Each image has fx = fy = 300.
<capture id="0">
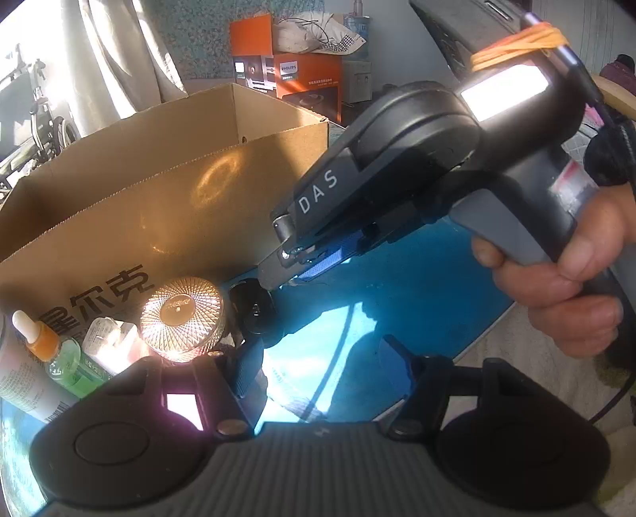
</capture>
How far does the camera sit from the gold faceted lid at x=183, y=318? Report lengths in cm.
roughly 16.3 centimetres
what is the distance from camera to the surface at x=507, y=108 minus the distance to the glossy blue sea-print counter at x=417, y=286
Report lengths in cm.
roughly -16.4 centimetres
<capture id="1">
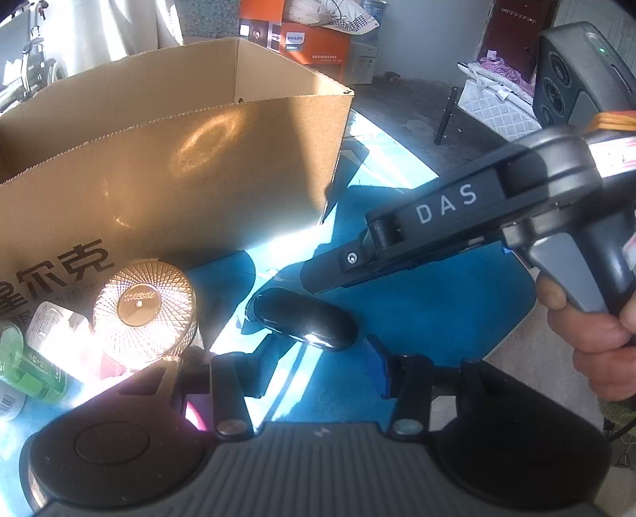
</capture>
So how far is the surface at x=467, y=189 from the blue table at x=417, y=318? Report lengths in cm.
roughly 12.7 centimetres
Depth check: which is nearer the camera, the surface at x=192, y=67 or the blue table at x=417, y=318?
the blue table at x=417, y=318
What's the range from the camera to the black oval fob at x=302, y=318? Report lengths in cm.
roughly 17.6 centimetres
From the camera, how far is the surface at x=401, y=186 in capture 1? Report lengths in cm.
roughly 30.2 centimetres
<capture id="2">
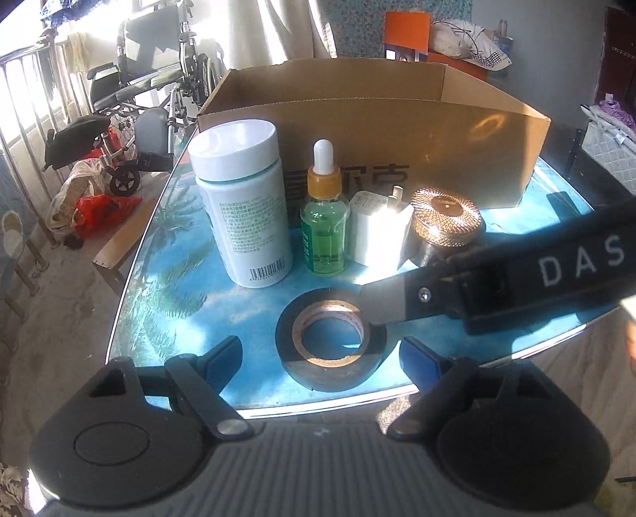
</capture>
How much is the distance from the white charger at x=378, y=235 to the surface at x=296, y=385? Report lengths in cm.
roughly 11.3 centimetres
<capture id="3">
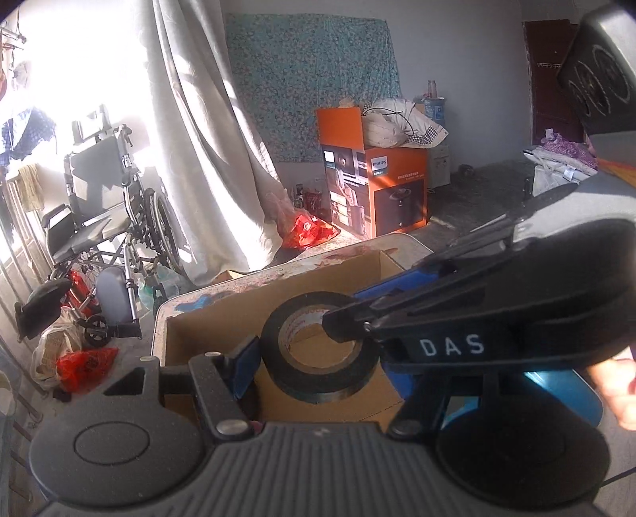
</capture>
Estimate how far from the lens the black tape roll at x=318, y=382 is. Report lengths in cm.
roughly 12.7 centimetres
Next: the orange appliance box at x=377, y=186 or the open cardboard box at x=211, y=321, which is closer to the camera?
the open cardboard box
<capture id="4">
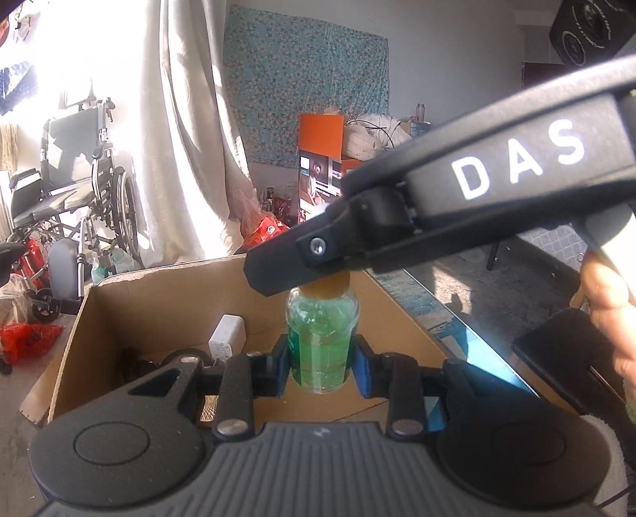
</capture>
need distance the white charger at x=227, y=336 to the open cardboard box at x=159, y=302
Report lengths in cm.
roughly 9.4 centimetres
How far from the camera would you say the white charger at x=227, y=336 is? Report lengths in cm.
roughly 31.6 centimetres
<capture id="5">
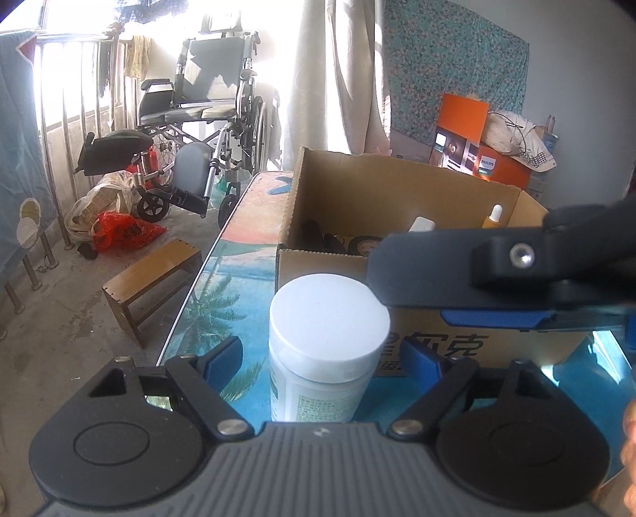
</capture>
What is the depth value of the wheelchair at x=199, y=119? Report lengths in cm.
roughly 108.1 centimetres
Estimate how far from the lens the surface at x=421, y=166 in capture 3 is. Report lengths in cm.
roughly 152.8 centimetres
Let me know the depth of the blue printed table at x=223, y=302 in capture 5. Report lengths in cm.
roughly 27.9 centimetres
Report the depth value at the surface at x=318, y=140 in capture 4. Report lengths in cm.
roughly 146.6 centimetres
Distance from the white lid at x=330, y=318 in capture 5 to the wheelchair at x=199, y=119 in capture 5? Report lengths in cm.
roughly 127.0 centimetres
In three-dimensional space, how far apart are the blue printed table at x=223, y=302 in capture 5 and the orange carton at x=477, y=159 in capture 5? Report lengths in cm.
roughly 141.2 centimetres
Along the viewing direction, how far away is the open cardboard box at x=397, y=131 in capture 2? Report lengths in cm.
roughly 19.7 centimetres
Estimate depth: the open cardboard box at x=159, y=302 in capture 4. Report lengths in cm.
roughly 31.3 centimetres
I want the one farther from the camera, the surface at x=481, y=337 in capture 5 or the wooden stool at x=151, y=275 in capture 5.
the wooden stool at x=151, y=275 in capture 5
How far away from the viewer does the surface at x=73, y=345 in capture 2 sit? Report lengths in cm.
roughly 70.0 centimetres
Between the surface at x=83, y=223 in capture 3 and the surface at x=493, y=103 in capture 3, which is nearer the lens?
the surface at x=83, y=223 in capture 3
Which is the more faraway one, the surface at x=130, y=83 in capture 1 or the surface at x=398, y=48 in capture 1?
the surface at x=398, y=48 in capture 1
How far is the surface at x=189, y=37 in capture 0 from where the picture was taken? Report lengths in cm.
roughly 130.7 centimetres
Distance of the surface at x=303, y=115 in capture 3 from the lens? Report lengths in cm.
roughly 185.7 centimetres
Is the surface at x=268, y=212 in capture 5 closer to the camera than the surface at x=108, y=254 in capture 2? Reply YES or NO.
YES
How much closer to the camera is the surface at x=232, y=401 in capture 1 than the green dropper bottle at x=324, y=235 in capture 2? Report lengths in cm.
12.0 centimetres
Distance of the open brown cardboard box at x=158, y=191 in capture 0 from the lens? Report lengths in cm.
roughly 14.9 centimetres
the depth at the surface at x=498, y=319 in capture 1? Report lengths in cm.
roughly 21.3 centimetres
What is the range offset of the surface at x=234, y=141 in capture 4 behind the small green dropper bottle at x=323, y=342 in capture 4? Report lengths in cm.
roughly 112.2 centimetres
